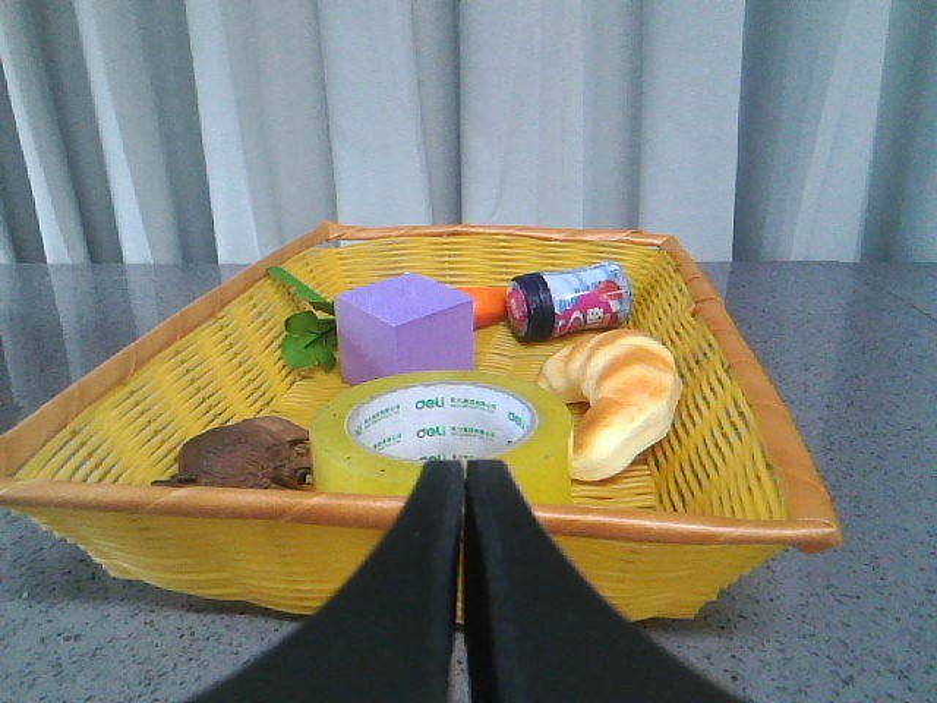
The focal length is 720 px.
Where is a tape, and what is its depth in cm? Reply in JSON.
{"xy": [375, 432], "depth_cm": 32.6}
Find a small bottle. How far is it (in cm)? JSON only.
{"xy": [551, 303], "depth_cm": 48.7}
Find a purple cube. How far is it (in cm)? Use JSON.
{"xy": [404, 322], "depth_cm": 39.4}
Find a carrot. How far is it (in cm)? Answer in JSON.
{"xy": [489, 299], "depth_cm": 52.5}
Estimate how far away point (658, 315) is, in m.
0.47
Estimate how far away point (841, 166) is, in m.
0.68
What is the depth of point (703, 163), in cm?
68.8
